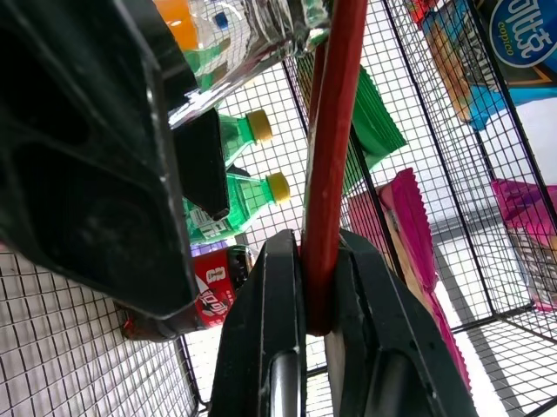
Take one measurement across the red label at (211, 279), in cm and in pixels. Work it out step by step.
Actual size ≈ 5.5 cm
Edge pixels: (207, 254), (219, 324)
Size in pixels = √((219 − 207)² + (324 − 254)²) = 71 px
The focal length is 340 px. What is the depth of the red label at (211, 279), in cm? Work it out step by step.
Depth = focal length × actual size ÷ size in pixels = 340 × 5.5 ÷ 71 = 26.3 cm
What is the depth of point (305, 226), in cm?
7.3
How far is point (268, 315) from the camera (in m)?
0.063
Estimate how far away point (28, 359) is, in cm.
17.4
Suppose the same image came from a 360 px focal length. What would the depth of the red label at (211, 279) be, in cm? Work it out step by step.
Depth = focal length × actual size ÷ size in pixels = 360 × 5.5 ÷ 71 = 27.9 cm
